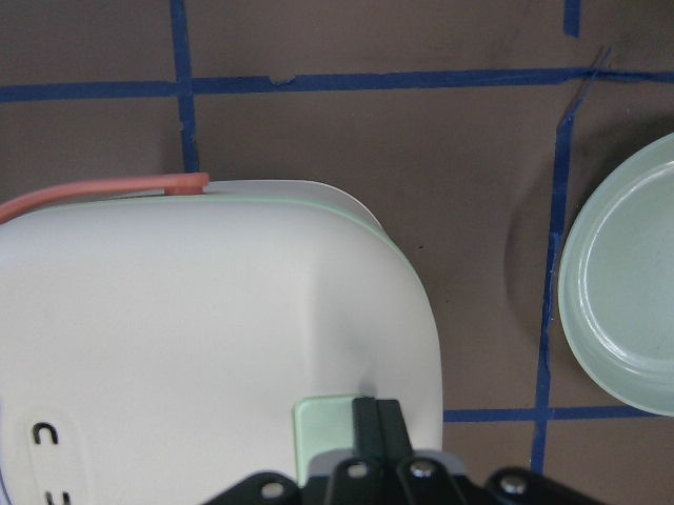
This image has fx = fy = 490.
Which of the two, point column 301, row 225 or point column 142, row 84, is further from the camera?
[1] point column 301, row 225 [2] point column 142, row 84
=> 2
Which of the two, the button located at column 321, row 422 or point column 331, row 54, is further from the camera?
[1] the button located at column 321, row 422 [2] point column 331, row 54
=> 2
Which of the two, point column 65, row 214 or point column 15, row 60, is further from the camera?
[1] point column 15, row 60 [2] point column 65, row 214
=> 1
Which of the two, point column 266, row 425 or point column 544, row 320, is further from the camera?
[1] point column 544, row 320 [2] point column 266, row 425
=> 1
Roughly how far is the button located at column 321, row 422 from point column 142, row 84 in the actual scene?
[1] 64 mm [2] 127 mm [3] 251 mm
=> 3
